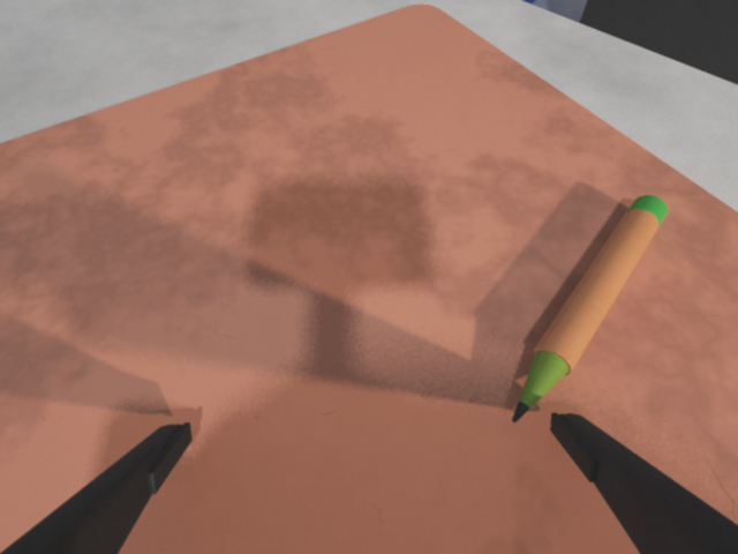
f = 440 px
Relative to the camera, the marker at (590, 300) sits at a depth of 5.1 inches.
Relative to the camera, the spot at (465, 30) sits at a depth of 9.2 inches.
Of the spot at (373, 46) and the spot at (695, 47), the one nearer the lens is the spot at (373, 46).
